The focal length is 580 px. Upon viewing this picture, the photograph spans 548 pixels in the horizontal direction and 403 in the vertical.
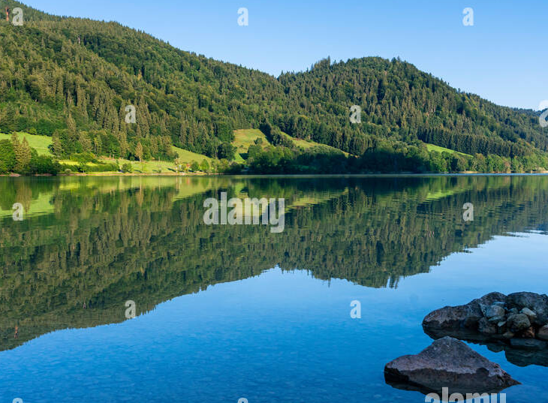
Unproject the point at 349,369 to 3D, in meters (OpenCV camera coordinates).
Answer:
(2.45, 5.49, 18.77)

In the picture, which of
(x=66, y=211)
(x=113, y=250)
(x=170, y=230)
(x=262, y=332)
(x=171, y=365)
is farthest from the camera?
(x=66, y=211)

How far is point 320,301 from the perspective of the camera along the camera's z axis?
28.7m

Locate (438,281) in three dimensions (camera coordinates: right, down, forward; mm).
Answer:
(9524, 4661, 34057)

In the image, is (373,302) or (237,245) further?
(237,245)

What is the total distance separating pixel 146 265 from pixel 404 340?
1963 cm

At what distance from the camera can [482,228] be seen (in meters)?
61.2

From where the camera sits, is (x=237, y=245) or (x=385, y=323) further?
(x=237, y=245)

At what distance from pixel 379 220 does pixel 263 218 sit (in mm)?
13408

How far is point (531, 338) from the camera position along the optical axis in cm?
2302

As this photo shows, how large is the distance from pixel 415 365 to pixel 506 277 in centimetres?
1933

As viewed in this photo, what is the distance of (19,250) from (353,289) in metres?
23.6

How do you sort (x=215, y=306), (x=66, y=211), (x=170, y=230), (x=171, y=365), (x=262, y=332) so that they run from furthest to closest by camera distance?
(x=66, y=211) > (x=170, y=230) > (x=215, y=306) > (x=262, y=332) > (x=171, y=365)

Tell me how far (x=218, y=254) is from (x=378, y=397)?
26.2 m

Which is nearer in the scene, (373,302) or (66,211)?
(373,302)

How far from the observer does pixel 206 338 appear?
2198 cm

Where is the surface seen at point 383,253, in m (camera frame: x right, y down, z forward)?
(8.27, 3.97, 44.35)

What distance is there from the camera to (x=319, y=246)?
154ft

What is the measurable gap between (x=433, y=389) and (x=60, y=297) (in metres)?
18.3

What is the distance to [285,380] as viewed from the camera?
17.6 meters

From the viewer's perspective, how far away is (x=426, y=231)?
57.8m

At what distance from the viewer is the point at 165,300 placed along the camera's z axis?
28145 millimetres

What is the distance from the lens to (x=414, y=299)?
29.7m
